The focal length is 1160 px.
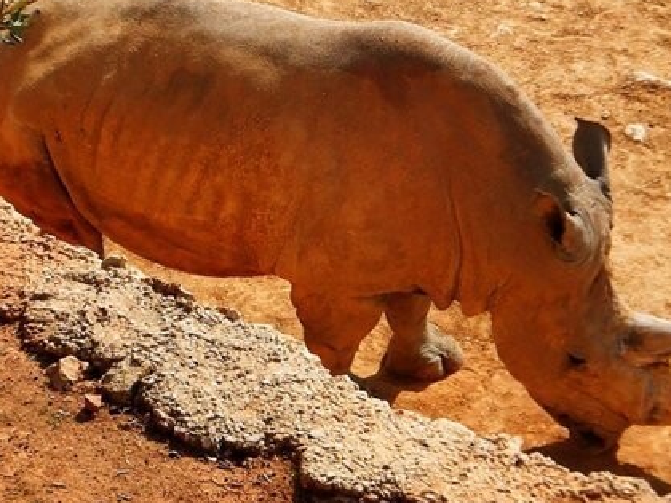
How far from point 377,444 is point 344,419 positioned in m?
0.20

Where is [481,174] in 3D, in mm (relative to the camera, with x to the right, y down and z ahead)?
(794, -417, 6309)

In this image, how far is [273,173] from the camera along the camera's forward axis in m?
6.67

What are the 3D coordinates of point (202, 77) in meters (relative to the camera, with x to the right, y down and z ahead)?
(-0.78, -1.02, 6.82)

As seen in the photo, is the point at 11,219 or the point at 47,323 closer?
the point at 47,323

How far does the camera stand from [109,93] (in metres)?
7.03

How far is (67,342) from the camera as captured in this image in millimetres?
5147

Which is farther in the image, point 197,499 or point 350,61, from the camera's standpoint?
point 350,61

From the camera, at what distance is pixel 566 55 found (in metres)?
10.9

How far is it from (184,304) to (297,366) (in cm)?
68

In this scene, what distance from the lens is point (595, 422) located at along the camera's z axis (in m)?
6.71

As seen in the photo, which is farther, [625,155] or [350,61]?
[625,155]

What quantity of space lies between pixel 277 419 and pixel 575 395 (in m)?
2.44

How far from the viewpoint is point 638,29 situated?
36.8ft

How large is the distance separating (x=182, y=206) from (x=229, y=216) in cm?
32

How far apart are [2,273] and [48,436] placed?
1163mm

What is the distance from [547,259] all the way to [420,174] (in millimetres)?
829

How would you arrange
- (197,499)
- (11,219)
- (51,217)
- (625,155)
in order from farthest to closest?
(625,155) → (51,217) → (11,219) → (197,499)

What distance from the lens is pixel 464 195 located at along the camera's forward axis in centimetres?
637

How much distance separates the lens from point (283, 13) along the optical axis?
701cm

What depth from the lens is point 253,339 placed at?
529cm

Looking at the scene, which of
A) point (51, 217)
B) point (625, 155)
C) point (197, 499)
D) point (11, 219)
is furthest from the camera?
point (625, 155)

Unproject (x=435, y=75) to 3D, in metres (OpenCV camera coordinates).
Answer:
(0.54, -0.95, 6.31)
